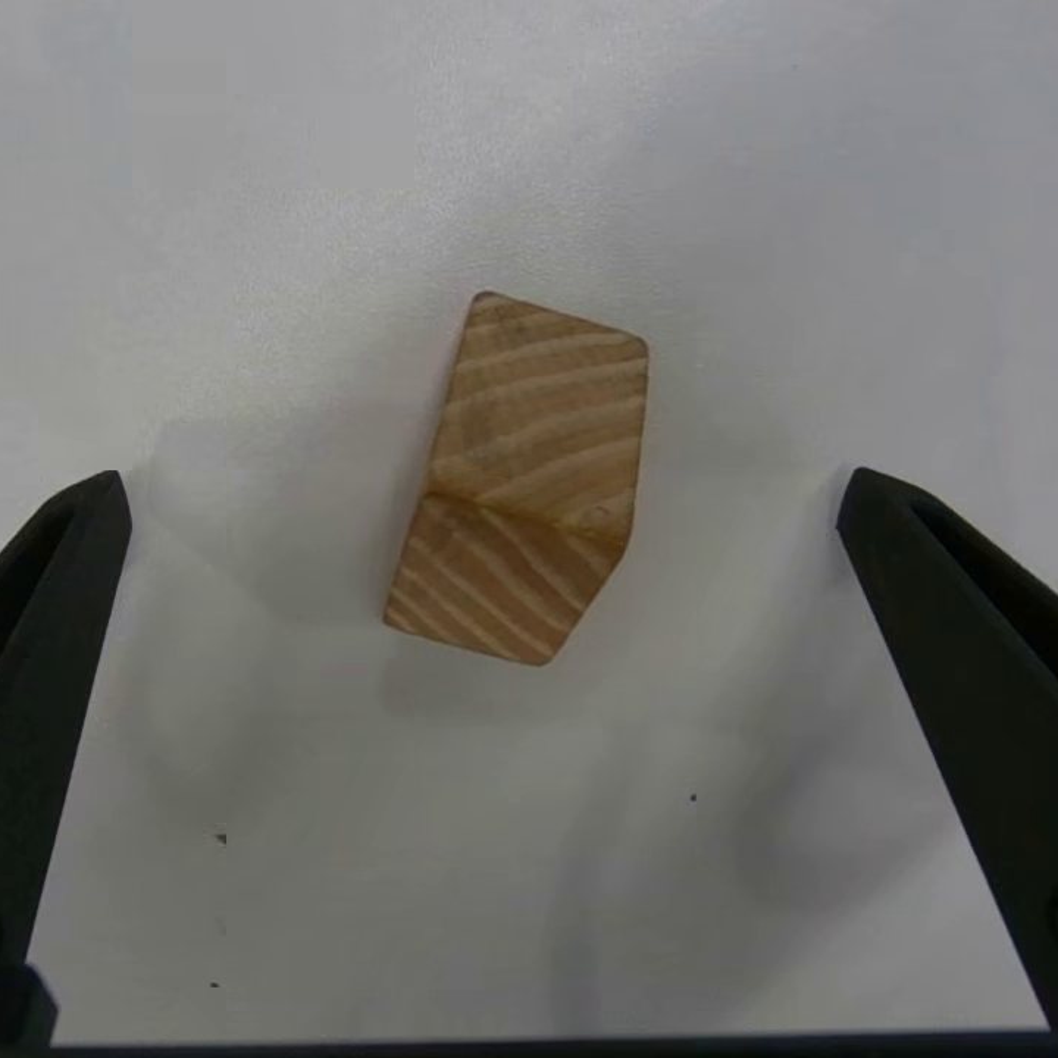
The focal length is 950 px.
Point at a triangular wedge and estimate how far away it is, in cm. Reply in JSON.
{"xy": [523, 478], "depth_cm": 10.9}
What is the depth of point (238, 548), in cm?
13.3
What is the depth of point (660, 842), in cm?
14.0
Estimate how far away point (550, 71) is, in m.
0.12
